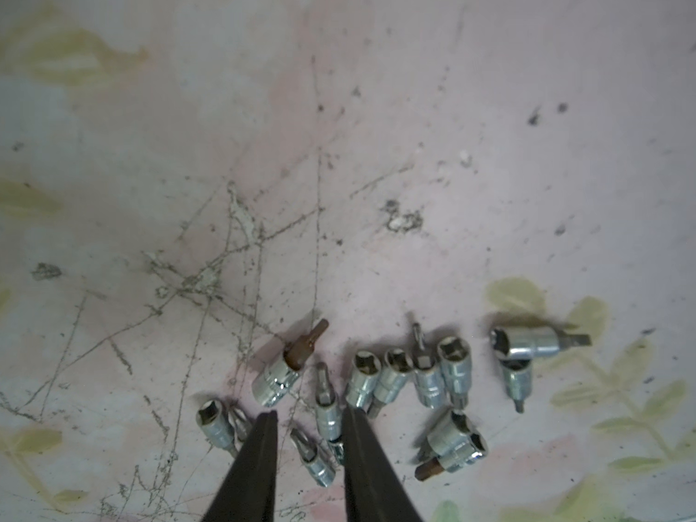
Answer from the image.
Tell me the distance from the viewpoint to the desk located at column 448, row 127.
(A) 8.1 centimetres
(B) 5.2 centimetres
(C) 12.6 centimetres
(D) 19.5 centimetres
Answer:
A
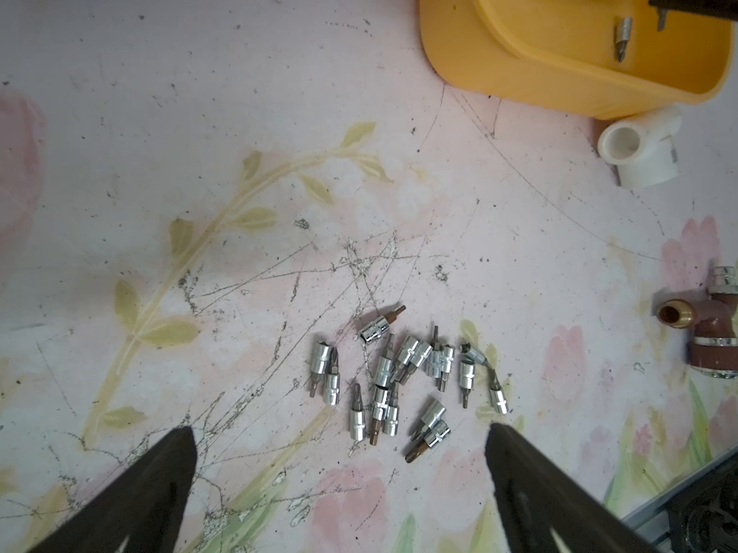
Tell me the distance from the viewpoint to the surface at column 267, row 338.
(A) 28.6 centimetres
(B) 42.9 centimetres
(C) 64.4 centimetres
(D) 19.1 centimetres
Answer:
D
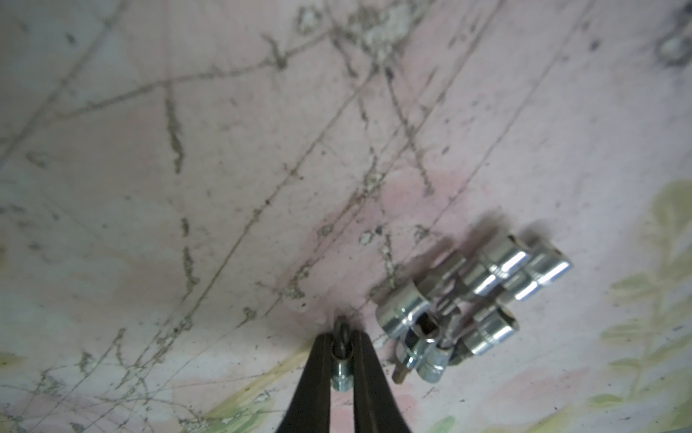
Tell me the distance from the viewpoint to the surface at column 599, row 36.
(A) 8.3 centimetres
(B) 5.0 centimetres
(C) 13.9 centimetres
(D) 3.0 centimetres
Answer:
B
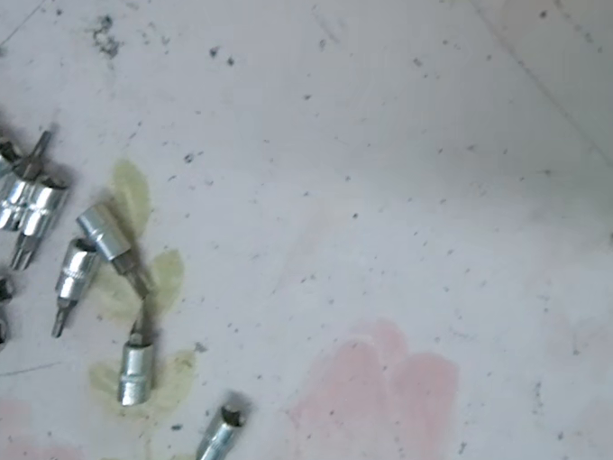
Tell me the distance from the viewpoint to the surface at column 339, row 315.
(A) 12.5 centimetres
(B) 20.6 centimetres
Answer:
B
